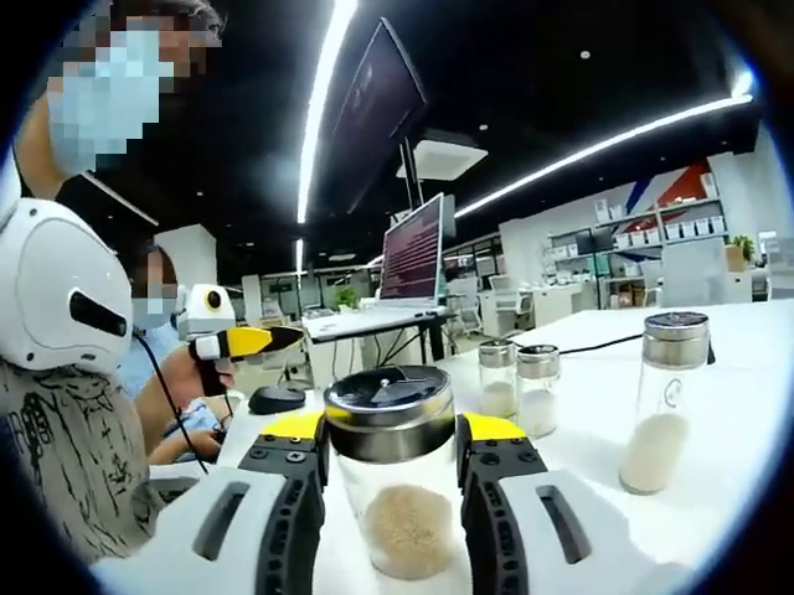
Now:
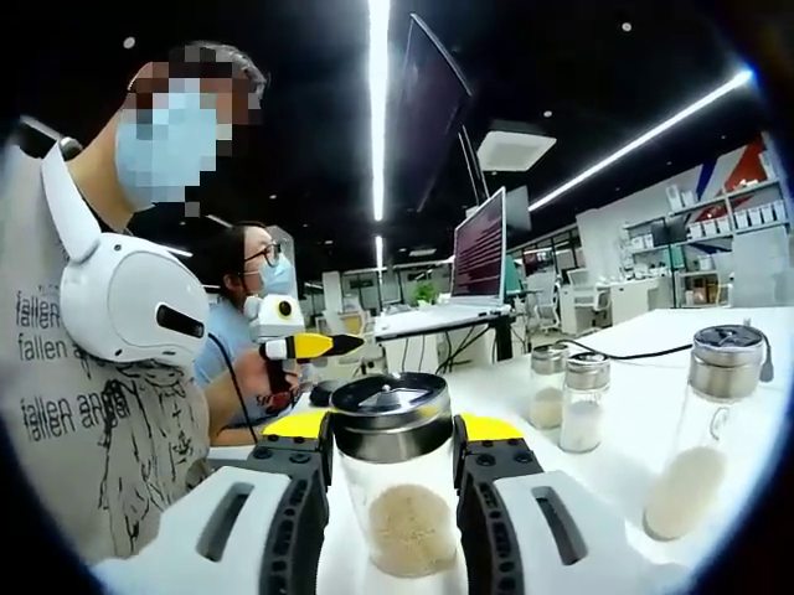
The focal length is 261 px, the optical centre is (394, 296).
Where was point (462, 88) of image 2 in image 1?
[417, 95]
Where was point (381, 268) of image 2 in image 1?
[300, 272]
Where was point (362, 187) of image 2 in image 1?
[290, 189]
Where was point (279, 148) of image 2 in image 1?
[213, 142]
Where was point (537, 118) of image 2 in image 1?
[474, 130]
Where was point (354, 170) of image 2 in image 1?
[284, 171]
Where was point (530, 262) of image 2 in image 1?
[450, 268]
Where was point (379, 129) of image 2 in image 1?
[313, 130]
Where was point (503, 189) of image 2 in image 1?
[441, 194]
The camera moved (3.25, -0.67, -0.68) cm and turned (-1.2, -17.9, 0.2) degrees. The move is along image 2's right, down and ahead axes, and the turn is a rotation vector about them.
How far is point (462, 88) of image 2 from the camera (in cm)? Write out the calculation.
Match in image 1: (417, 95)
Lens distortion: too large to triangulate
Estimated depth ≈ 35.7 cm
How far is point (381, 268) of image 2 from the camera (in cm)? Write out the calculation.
Match in image 1: (300, 272)
Lens distortion: small
Without the rotation = (300, 272) rotated by (1.2, 17.9, -0.2) degrees = (385, 268)
Disparity in x = 385 - 381 = 4 px, too small to triangulate
Estimated depth ≈ 533.5 cm
